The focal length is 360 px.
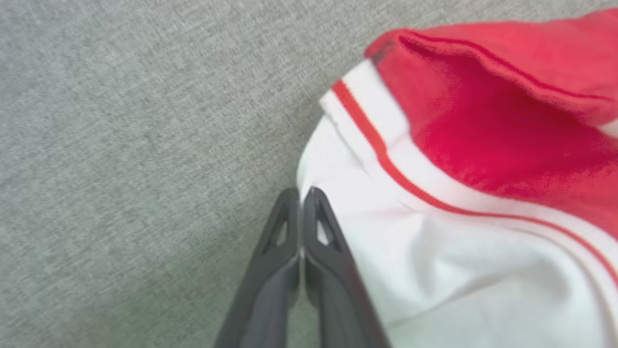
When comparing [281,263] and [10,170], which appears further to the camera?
[10,170]

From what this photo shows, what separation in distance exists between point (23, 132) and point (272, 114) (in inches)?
3.10

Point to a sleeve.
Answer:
(482, 335)

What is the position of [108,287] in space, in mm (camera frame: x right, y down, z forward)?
(-63, 36, 108)

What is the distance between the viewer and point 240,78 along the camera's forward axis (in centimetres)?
11.8

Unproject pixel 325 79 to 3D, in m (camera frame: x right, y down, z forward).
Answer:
(0.005, -0.032, 0.123)

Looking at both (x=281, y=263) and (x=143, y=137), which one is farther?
(x=143, y=137)

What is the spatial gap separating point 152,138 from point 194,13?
0.04 meters

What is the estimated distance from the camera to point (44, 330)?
0.343ft

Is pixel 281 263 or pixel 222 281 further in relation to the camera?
pixel 222 281

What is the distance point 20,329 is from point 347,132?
0.12 m

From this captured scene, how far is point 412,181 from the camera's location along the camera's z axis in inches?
4.80

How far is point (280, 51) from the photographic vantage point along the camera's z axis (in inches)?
4.74

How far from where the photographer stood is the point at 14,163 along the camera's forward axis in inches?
4.12

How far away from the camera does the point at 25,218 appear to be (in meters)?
0.10

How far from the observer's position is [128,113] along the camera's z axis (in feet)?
0.36

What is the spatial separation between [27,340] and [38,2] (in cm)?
10.7

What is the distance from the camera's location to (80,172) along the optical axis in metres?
0.11
